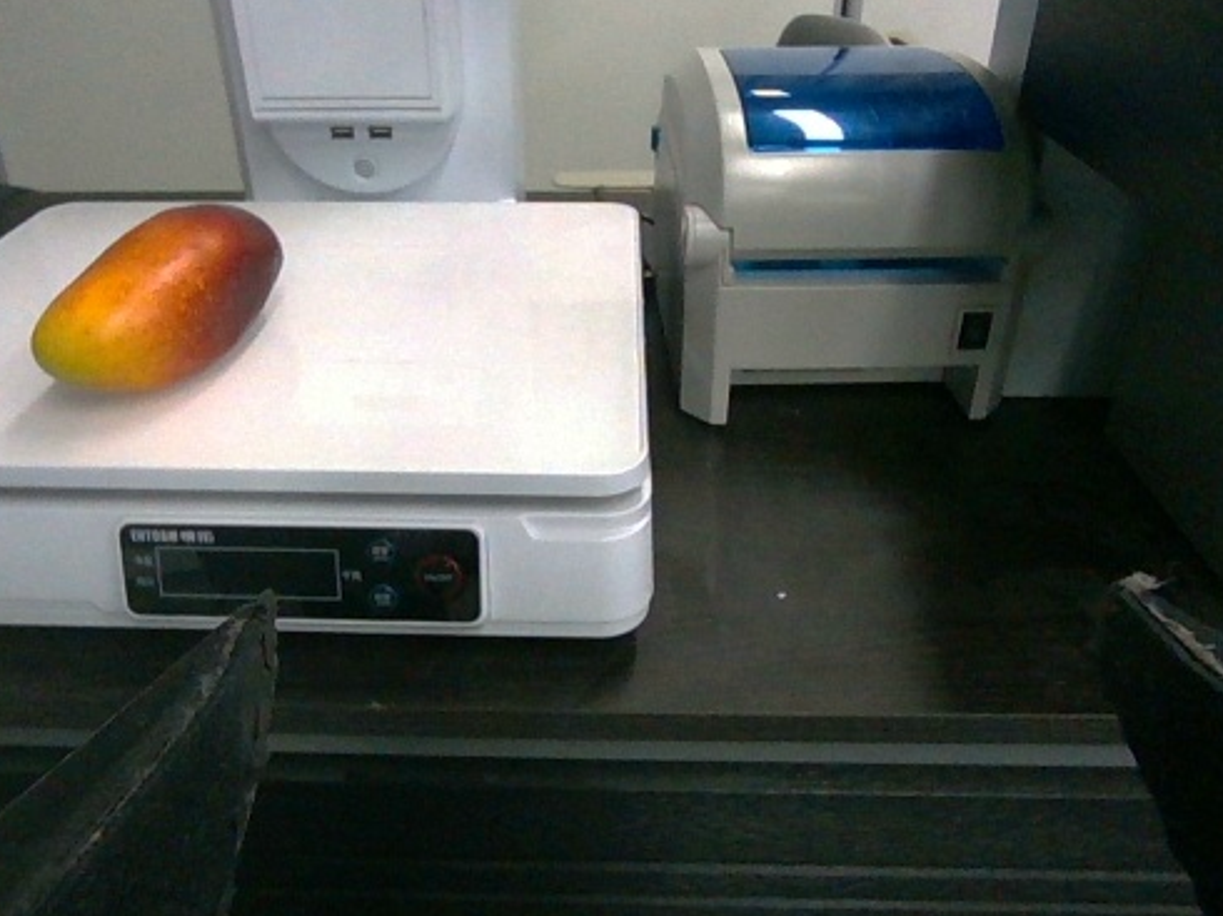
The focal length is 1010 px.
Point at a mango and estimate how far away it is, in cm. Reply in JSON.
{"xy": [158, 295], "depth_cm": 37.7}
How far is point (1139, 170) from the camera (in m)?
0.388
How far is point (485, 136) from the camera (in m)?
0.652
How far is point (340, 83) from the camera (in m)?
0.599
